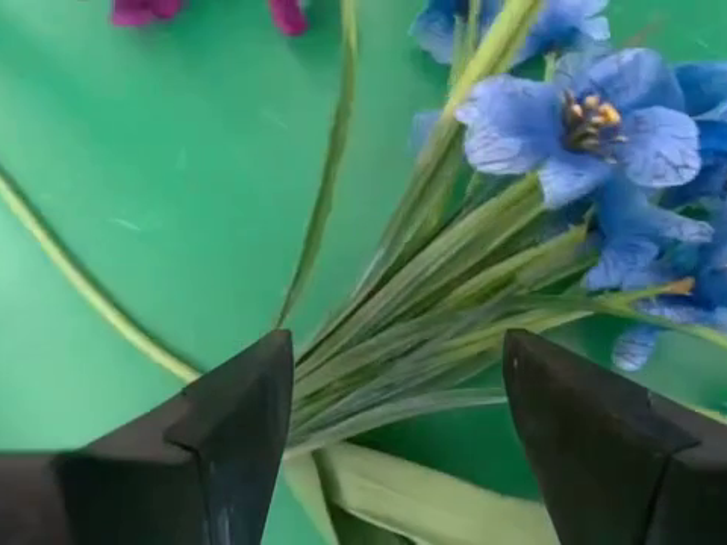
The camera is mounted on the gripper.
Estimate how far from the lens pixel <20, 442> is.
17.1 centimetres
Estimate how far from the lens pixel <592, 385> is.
7.8 centimetres
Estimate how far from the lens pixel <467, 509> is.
12.5 centimetres
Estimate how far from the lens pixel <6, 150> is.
20.1 centimetres
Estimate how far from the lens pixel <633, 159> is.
10.4 centimetres
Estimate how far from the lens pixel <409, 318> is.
12.8 centimetres
